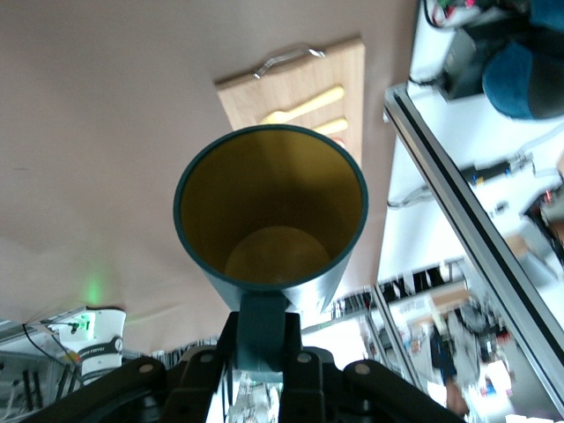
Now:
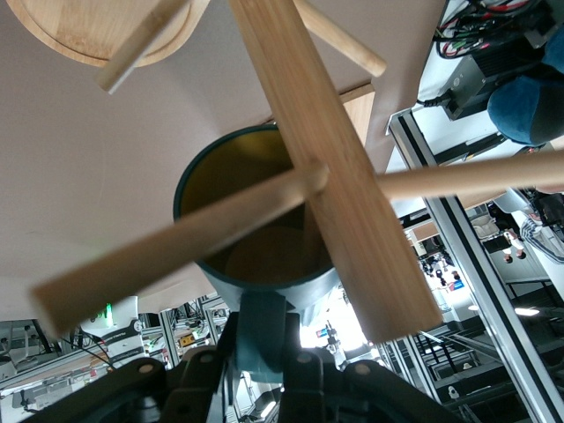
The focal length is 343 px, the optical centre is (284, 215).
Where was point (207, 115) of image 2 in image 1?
[199, 40]
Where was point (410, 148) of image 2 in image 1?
[405, 121]
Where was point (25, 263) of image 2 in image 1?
[10, 217]
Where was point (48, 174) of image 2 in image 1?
[41, 83]
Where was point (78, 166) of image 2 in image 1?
[72, 78]
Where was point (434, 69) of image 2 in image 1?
[425, 41]
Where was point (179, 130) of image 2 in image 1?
[171, 55]
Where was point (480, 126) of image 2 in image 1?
[486, 142]
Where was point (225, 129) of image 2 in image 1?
[217, 66]
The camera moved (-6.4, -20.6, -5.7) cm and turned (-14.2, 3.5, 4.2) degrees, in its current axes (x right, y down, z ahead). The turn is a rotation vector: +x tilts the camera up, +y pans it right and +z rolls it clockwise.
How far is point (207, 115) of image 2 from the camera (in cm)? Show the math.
Same point in image 1: (199, 40)
Lens distortion: small
Corrected for the turn = (199, 40) rotated by (14.2, -3.5, -4.2) degrees = (139, -81)
Parallax in y = -81 - 115 = -196 px
Pixels from centre = -81 - 215 = -296 px
Depth = (focal length · move down - pixels from centre · move ahead) / parallax = (343 · (-20.6) - (-296) · (-5.7)) / (-196) = (-7065.8 - 1687.2) / (-196) = -8753 / (-196) = 44.7 cm
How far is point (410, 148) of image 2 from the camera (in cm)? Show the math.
Same point in image 1: (405, 121)
Lens distortion: small
Corrected for the turn = (405, 121) rotated by (14.2, -3.5, -4.2) degrees = (383, 15)
Parallax in y = 15 - 148 = -133 px
Pixels from centre = 15 - 215 = -200 px
Depth = (focal length · move down - pixels from centre · move ahead) / parallax = (343 · (-20.6) - (-200) · (-5.7)) / (-133) = (-7065.8 - 1140) / (-133) = -8205.8 / (-133) = 61.7 cm
